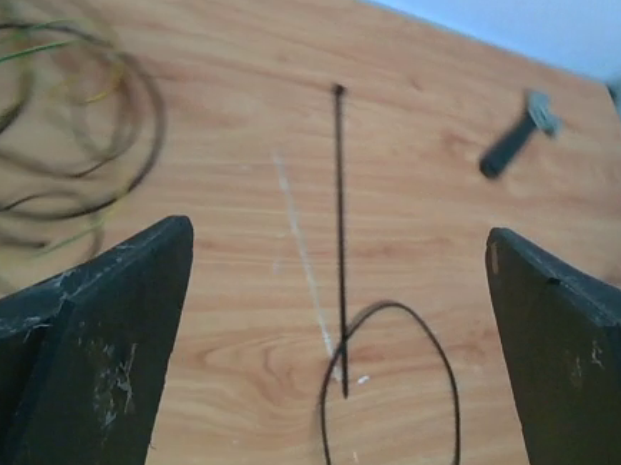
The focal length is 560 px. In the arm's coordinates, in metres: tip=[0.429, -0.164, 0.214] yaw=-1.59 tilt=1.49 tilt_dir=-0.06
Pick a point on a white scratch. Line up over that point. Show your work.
White scratch: pixel (278, 159)
Where the gripper would land: (143, 383)
Error right in the picture ≈ 0.061 m
Error up in the picture ≈ 0.167 m
Picture right, in the arm's axes = (cos(yaw), sin(yaw)) = (cos(-1.59), sin(-1.59)) = (-0.019, -1.000)
Picture up, in the arm's axes = (-sin(yaw), cos(yaw)) = (1.000, -0.019)
Move = error right × picture right + error up × picture up = 0.061 × (-0.019, -1.000) + 0.167 × (1.000, -0.019) = (0.166, -0.064) m
Goal = tip + move = (0.429, -0.164) + (0.166, -0.064) = (0.595, -0.228) m
Length of the move = √(0.166² + (-0.064)²) = 0.178 m
Lined up already (within 0.02 m)? 0.178 ≥ 0.02, so no
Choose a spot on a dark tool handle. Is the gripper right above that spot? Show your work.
Dark tool handle: pixel (494, 160)
Where the gripper would land: (143, 383)
Error right in the picture ≈ 0.288 m
Error up in the picture ≈ 0.253 m
Picture right, in the arm's axes = (cos(yaw), sin(yaw)) = (cos(-1.59), sin(-1.59)) = (-0.019, -1.000)
Picture up, in the arm's axes = (-sin(yaw), cos(yaw)) = (1.000, -0.019)
Move = error right × picture right + error up × picture up = 0.288 × (-0.019, -1.000) + 0.253 × (1.000, -0.019) = (0.248, -0.293) m
Goal = tip + move = (0.429, -0.164) + (0.248, -0.293) = (0.677, -0.457) m
Length of the move = √(0.248² + (-0.293)²) = 0.384 m
Lined up (within 0.02 m)? 0.384 ≥ 0.02, so no
